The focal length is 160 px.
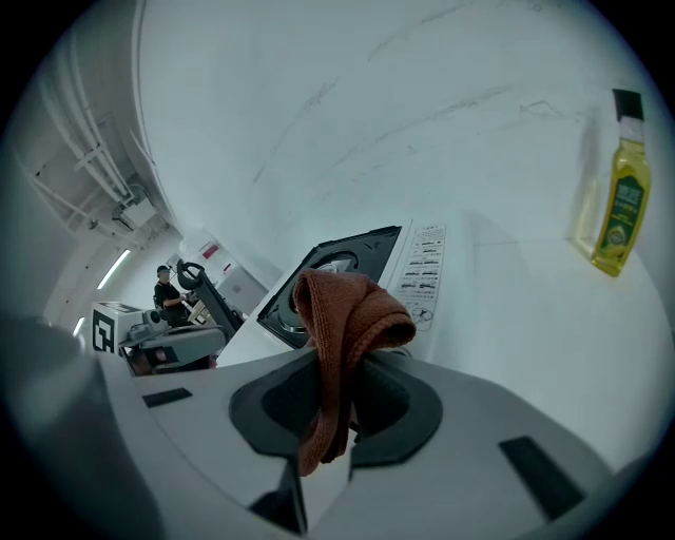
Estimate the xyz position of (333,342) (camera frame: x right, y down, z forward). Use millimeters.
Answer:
(-4, 41, 86)

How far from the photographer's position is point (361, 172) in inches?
9.31

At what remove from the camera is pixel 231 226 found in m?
0.724

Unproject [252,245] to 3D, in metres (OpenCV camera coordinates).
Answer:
(-0.446, -0.128, 0.748)

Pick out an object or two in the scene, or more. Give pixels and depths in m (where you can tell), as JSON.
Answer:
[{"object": "cloth", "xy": [344, 316], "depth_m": 0.094}, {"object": "stove", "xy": [338, 269]}]

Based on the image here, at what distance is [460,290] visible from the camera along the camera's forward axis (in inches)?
4.63

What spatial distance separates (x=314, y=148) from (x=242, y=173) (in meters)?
0.283

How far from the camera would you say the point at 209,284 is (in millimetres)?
658

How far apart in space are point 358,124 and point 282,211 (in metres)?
0.310

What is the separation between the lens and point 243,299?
1.275 metres

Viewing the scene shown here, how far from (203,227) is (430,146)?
5.294 feet

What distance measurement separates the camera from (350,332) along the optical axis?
9.2 centimetres

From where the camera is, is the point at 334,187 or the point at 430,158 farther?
the point at 334,187

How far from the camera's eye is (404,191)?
0.735 feet

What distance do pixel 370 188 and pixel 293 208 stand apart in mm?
220

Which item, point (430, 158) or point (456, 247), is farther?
point (430, 158)

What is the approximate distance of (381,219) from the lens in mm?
286

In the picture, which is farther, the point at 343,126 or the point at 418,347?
the point at 343,126
